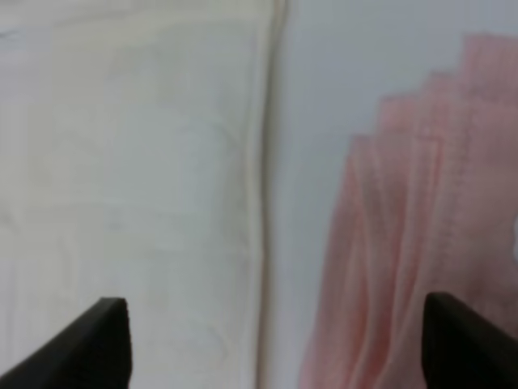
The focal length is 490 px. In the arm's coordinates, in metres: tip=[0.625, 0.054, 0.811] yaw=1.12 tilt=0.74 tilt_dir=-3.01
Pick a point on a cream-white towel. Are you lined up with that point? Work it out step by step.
Cream-white towel: at (138, 179)
Where the gripper would land, going straight down: (349, 311)
Offset right in the picture ≈ -0.106 m
Offset up in the picture ≈ 0.063 m
Picture right, in the arm's axes = (cos(yaw), sin(yaw)) = (cos(1.12), sin(1.12)) = (0.436, 0.900)
Picture up, in the arm's axes = (-sin(yaw), cos(yaw)) = (-0.900, 0.436)
Move = offset right × picture right + offset up × picture up = -0.106 × (0.436, 0.900) + 0.063 × (-0.900, 0.436) = (-0.103, -0.068) m
Target = tip + move = (0.625, 0.054) + (-0.103, -0.068) = (0.522, -0.014) m
Distance to move = √((-0.103)² + (-0.068)²) = 0.123 m
Lined up (within 0.02 m)? 0.123 ≥ 0.02, so no
